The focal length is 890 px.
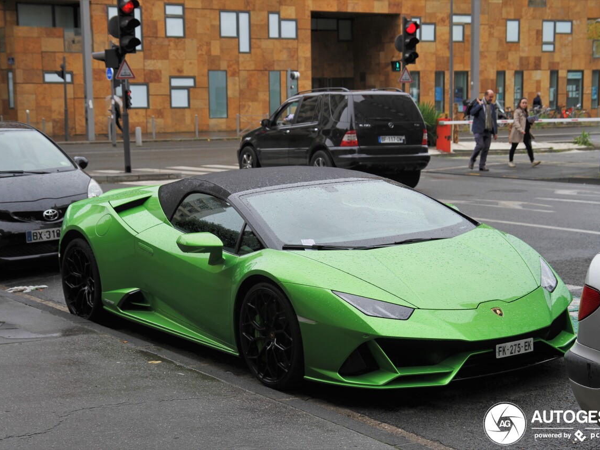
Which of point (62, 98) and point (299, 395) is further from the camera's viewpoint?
point (62, 98)

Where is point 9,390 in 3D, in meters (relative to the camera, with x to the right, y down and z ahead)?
(-1.56, 0.89, 4.80)

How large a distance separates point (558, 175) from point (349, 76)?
1521 inches

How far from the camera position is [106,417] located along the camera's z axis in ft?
14.3

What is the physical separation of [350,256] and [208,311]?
1.02 metres

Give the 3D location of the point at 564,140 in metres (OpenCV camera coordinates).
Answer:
(9.86, -3.14, 33.08)

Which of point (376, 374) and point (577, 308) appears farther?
point (577, 308)

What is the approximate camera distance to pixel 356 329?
4.47 metres

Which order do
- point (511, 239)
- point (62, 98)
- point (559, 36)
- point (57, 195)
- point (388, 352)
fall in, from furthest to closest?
point (559, 36) → point (62, 98) → point (57, 195) → point (511, 239) → point (388, 352)

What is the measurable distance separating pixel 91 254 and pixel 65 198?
2.67 meters

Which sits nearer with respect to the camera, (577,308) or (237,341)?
(237,341)

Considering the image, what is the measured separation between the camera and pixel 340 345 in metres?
4.54

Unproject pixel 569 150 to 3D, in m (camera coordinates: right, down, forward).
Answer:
(8.53, -2.37, 28.14)

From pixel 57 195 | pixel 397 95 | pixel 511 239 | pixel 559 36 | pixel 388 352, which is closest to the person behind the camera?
pixel 388 352

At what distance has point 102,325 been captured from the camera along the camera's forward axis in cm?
676

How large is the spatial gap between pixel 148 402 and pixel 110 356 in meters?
1.00

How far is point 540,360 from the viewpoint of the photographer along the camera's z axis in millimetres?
4786

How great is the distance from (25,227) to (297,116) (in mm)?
9163

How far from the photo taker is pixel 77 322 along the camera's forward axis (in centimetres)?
650

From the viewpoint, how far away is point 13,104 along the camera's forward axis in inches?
1739

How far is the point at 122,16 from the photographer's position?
1809 centimetres

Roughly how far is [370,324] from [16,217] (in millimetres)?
5504

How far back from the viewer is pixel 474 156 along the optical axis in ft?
70.0
